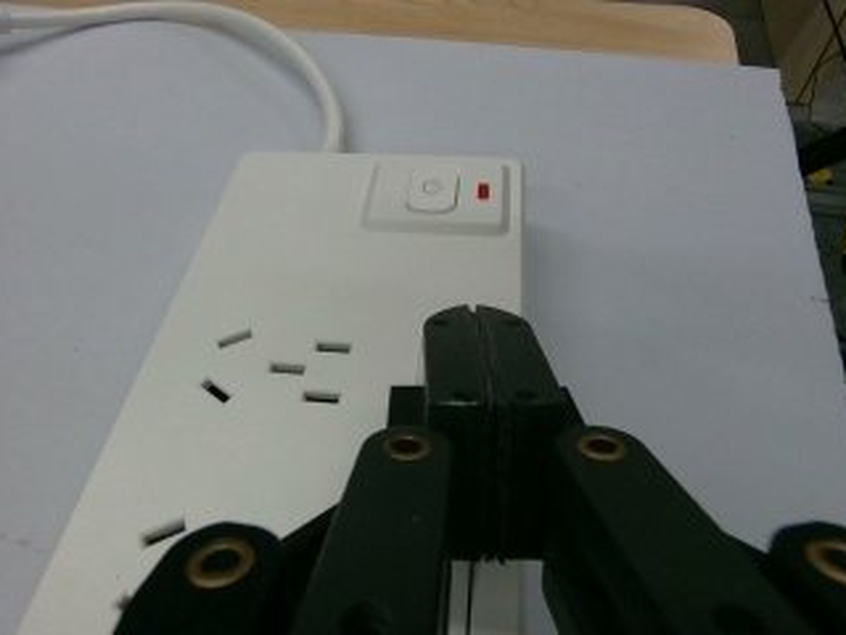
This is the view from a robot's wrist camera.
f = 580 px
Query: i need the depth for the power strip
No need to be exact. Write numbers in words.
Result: six inches
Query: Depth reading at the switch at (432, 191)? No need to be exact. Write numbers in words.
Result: six inches
